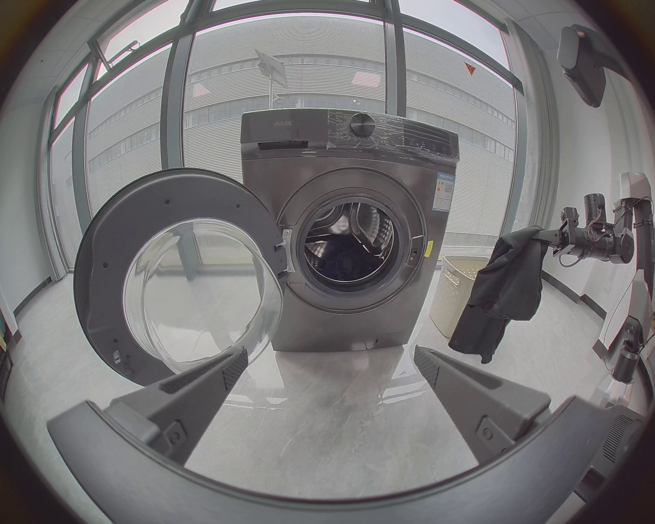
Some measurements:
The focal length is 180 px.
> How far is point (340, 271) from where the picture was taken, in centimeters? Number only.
67.7
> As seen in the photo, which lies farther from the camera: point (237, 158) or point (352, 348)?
point (237, 158)
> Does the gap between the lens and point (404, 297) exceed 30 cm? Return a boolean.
true
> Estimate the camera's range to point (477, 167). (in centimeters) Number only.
112.4
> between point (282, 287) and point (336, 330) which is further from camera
point (336, 330)
